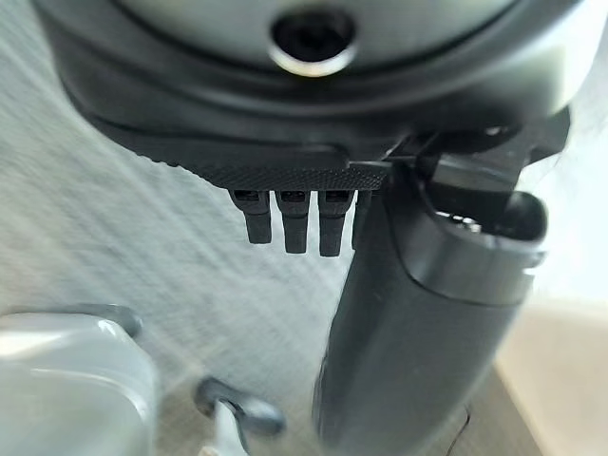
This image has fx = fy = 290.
[request] How far from the camera would you say the point at (290, 333) is? Tell me briefly.
[reply] 24.4 inches, roughly.
[request] Tell me how far into the scene the point at (508, 143) sits, measured from the camera. Tell me briefly.
[reply] Approximately 2.0 inches.
[request] Of the point at (402, 416) and the point at (41, 238), which lies nearer to the camera? Tell me briefly.
[reply] The point at (402, 416), it seems.
[request] Which is at a greater distance from the camera, the point at (482, 143) or the point at (169, 204)? Tell me briefly.
[reply] The point at (169, 204) is more distant.
[request] What is the depth value of the point at (398, 370)? Tell me briefly.
[reply] 2.4 inches, roughly.
[request] distance the point at (290, 333) and the point at (41, 238)
Tell me briefly.
[reply] Looks like 18.1 inches.
